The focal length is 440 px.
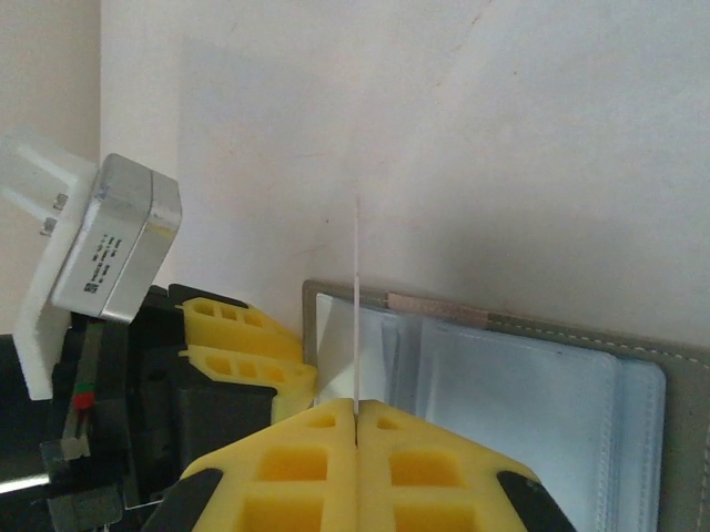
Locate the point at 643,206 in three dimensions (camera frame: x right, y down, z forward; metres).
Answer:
(0.070, -0.014, 0.104)

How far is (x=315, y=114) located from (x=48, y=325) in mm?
137

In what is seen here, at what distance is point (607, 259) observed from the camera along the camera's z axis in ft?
0.36

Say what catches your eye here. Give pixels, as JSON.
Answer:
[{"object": "white card", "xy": [356, 288]}]

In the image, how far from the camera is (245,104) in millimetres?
254

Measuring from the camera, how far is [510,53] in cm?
12.9

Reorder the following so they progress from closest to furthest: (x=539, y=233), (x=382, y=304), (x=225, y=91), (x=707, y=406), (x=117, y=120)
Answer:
(x=707, y=406), (x=539, y=233), (x=382, y=304), (x=225, y=91), (x=117, y=120)

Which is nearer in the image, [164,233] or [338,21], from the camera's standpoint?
[164,233]

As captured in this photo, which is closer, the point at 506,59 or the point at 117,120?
the point at 506,59

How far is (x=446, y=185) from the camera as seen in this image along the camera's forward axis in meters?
0.15

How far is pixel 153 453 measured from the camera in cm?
15.7

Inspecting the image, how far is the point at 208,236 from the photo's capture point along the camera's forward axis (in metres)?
0.30

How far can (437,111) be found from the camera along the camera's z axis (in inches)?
5.90

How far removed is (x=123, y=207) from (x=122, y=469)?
0.293 feet

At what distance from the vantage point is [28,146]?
0.13 meters

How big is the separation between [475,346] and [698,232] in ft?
0.22

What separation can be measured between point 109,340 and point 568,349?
0.501 ft

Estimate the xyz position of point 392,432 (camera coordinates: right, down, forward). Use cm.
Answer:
(0.7, 2.9, 7.5)
